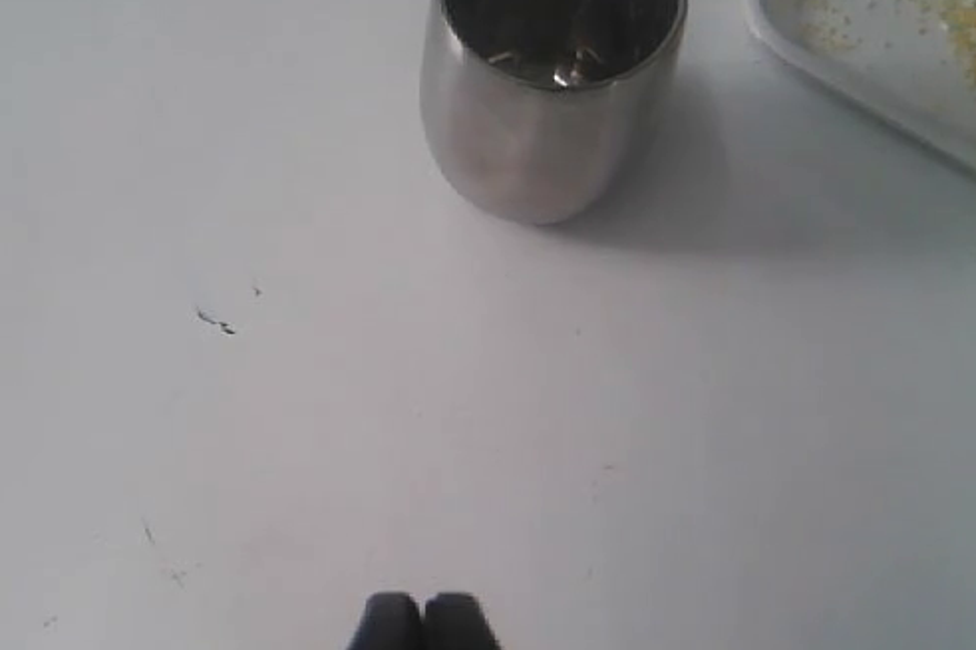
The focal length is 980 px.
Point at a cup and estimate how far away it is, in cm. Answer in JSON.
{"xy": [549, 66], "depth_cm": 32.5}
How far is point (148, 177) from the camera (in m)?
0.336
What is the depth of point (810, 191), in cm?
33.9
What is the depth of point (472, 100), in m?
0.267
